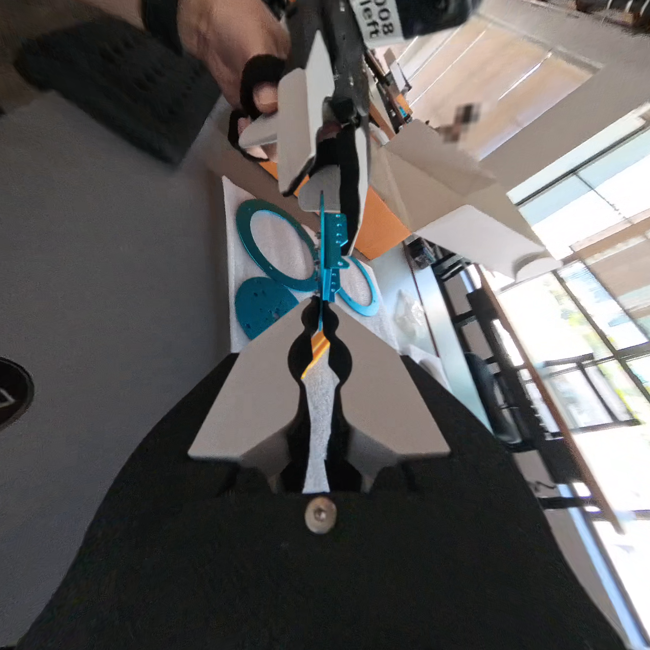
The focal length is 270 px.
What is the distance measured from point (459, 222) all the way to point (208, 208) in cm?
38.4

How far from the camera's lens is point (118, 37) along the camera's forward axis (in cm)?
23.8

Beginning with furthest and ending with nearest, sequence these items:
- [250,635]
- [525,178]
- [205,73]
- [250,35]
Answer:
[525,178] > [205,73] > [250,35] > [250,635]

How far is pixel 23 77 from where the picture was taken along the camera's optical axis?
0.182m

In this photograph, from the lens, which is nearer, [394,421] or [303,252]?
[394,421]

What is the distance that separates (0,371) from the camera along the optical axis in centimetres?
12.0

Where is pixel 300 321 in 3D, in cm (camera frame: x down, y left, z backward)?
(-0.1, 1.0, -11.3)

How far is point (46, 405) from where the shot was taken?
0.125 metres

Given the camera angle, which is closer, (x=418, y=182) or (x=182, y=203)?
(x=182, y=203)

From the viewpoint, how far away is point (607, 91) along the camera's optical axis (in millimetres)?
3331

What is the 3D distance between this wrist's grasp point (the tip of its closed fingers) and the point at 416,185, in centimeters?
59.7

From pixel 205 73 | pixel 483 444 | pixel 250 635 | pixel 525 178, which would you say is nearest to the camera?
pixel 250 635

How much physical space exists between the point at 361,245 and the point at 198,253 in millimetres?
307

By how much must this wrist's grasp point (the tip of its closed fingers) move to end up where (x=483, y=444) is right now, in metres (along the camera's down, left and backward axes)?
(0.042, -0.040, 0.087)

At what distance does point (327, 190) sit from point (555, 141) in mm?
5039

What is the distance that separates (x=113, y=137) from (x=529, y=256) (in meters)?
0.630

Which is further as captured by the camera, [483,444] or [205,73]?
[205,73]

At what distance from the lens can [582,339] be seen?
9.359 feet

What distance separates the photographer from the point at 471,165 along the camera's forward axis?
2.248 feet

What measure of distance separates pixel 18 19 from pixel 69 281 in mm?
207

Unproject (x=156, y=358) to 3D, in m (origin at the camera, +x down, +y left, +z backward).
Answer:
(0.020, 0.104, -0.169)

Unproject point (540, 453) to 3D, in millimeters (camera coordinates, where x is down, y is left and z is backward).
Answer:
(501, -844, -1066)

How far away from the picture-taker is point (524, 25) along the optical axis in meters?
4.804

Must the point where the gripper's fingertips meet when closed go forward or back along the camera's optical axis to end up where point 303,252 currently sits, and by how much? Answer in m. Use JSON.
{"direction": "forward", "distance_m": 0.189}

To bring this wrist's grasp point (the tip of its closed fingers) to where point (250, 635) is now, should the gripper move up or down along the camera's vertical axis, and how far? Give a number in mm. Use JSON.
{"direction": "down", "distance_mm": 56}

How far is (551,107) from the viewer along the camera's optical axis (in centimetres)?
378.7

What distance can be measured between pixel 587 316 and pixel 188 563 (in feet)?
13.090
